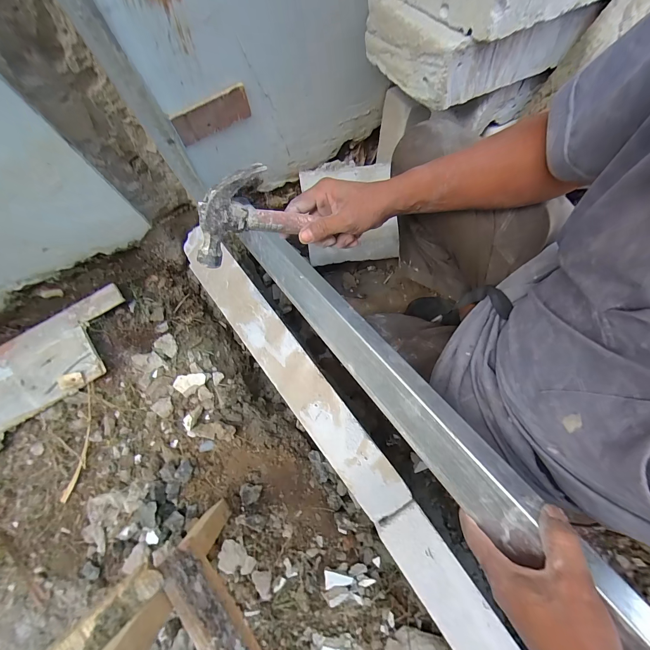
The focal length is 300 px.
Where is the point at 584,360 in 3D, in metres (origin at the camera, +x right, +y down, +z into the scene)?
(0.205, 0.028, 0.237)

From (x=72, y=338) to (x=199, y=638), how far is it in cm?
63.3

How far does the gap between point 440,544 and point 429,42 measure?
0.665 m

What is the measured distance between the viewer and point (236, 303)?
529 mm

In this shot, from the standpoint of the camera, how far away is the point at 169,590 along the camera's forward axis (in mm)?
381

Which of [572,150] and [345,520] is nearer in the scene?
[572,150]

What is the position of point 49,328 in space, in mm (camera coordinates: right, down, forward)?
(-619, 9, 674)

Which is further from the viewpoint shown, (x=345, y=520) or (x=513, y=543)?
(x=345, y=520)

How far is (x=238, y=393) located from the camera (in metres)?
0.730

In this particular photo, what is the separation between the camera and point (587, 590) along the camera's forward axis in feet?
0.741

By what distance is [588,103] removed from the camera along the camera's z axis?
0.890 feet

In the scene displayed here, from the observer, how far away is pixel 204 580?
0.408m

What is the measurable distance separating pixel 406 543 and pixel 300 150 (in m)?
0.720

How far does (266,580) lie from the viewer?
1.976 feet

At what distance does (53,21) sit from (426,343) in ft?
2.047

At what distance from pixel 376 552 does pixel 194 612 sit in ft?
1.304

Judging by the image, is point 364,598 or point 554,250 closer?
point 554,250

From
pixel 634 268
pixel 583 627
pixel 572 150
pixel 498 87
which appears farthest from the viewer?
pixel 498 87

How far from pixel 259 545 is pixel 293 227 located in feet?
2.112

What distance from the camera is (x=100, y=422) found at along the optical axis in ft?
2.279

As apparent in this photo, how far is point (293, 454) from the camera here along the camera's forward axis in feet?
2.274

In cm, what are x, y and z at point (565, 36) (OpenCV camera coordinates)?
(32.7, -39.3, 40.7)

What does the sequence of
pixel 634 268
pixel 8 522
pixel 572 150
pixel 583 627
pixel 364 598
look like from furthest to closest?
pixel 8 522 → pixel 364 598 → pixel 572 150 → pixel 583 627 → pixel 634 268
